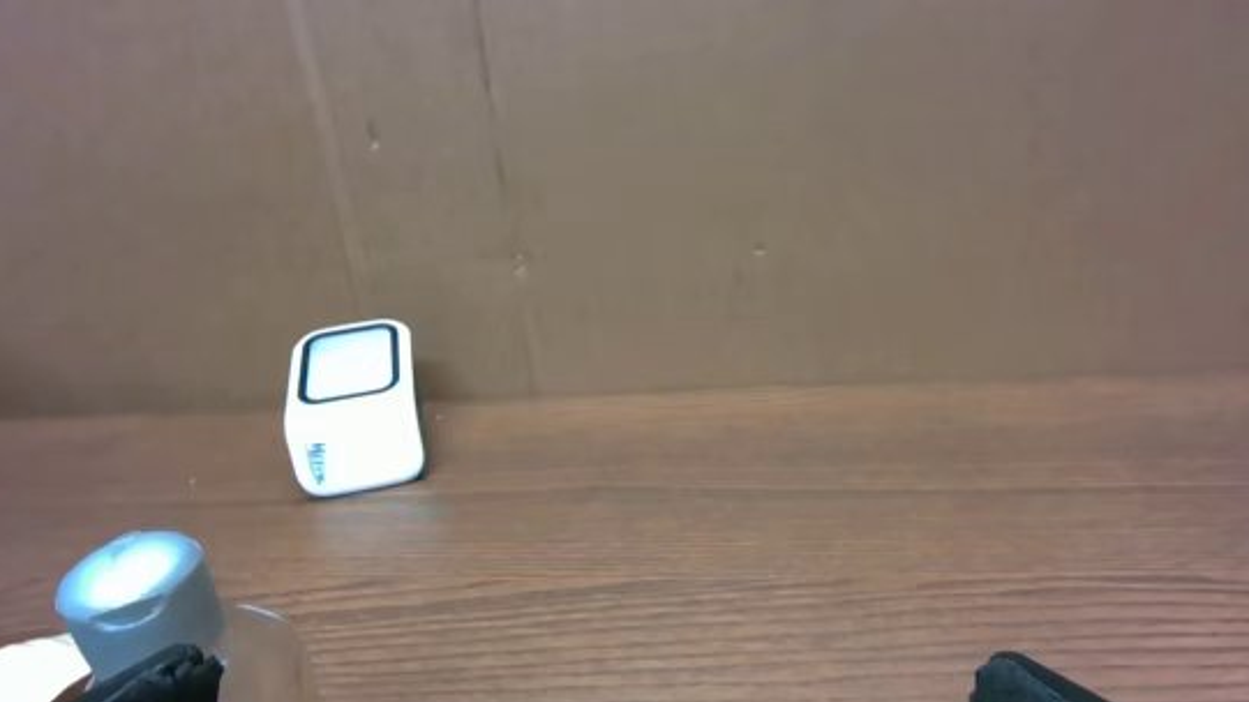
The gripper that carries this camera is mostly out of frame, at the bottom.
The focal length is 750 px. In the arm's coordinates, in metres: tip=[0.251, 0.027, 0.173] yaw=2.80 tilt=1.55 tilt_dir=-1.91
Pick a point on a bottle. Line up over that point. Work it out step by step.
Bottle: at (141, 603)
Going straight down, the gripper lands: below the image
Offset right in the image ≈ -0.114 m
Offset up in the image ≈ 0.063 m
Image right, in the arm's axes = (cos(yaw), sin(yaw)) = (cos(2.80), sin(2.80)) = (-0.942, 0.335)
Image up, in the arm's axes = (-sin(yaw), cos(yaw)) = (-0.335, -0.942)
Move = offset right × image right + offset up × image up = -0.114 × (-0.942, 0.335) + 0.063 × (-0.335, -0.942) = (0.086, -0.098) m
New position = tip + move = (0.251, 0.027) + (0.086, -0.098) = (0.337, -0.071) m
Length of the move = √(0.086² + (-0.098)²) = 0.130 m
Lined up before the move (within 0.02 m)? 0.130 ≥ 0.02, so no
